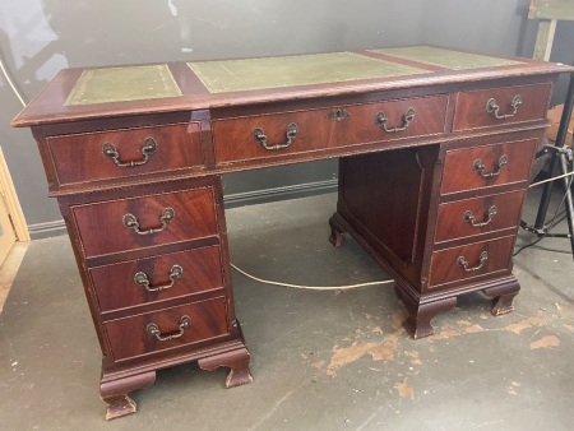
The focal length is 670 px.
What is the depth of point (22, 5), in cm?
230.8
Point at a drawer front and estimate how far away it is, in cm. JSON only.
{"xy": [327, 129], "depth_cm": 168.7}
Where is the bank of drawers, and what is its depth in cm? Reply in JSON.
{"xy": [156, 269], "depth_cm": 171.7}
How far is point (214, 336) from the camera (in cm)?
185.1
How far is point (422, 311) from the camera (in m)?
2.022
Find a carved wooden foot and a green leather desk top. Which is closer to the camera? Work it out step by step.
Carved wooden foot: at (422, 314), depth ≈ 202.6 cm
Green leather desk top: at (264, 80), depth ≈ 175.4 cm
Comparison: 175.4 < 202.6
Closer to the camera: green leather desk top
